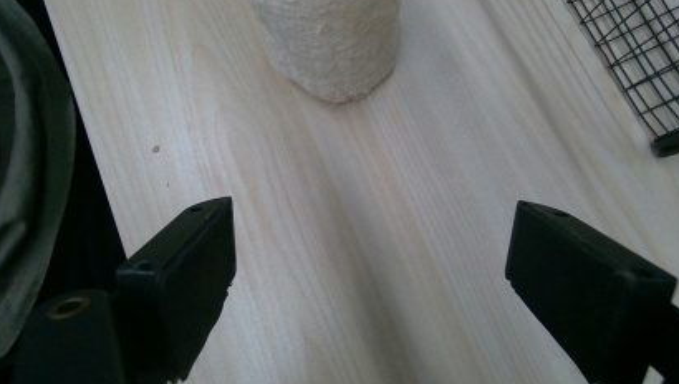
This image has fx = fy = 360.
[request] Along the viewing direction, how far away is the spot at pixel column 297, row 270?
[reply] Looks like 169 millimetres.
[request] which is nearer, the spot at pixel column 100, row 257 or the spot at pixel column 507, row 338
[reply] The spot at pixel column 507, row 338 is closest.
[request] Give me the range from the camera to the spot at pixel column 398, row 229.
[reply] Close to 170 millimetres.
[request] Is the camera more than 300 millimetres away from the spot at pixel column 423, row 199? Answer yes or no.
[reply] No
[request] Is the spot at pixel column 434, row 17 less than 300 millimetres out from the lens? Answer yes or no.
[reply] Yes
[request] Judging from the image, how far is the spot at pixel column 507, row 338 from the spot at pixel column 297, row 270?
[reply] The distance is about 100 millimetres.
[request] In this picture, how far from the camera is the spot at pixel column 461, row 229?
[reply] I'd say 168 millimetres.
